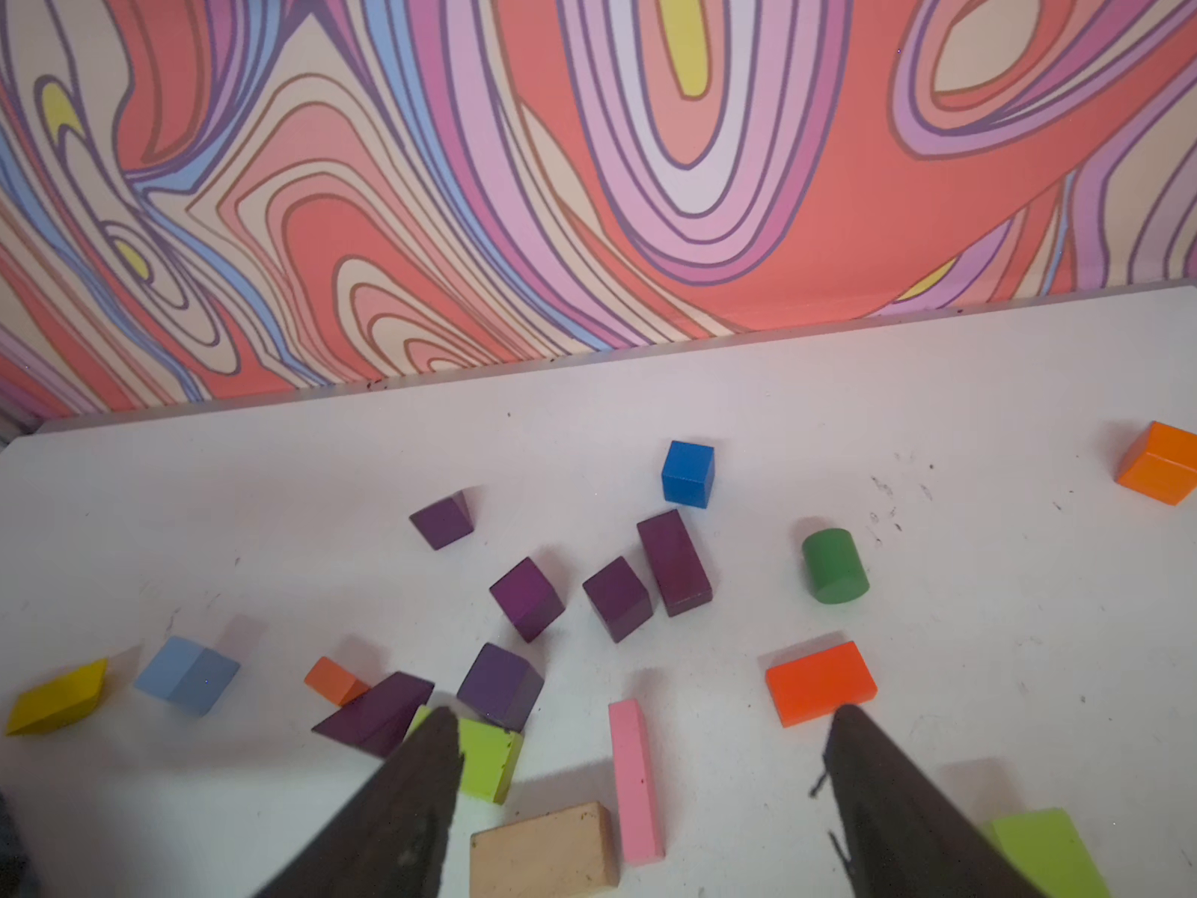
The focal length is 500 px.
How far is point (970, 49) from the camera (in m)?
0.340
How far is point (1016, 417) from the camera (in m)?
0.366
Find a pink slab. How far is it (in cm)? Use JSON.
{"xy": [643, 849], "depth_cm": 21.9}
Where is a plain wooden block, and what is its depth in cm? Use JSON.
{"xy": [548, 855], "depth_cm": 22.1}
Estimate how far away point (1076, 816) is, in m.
0.228
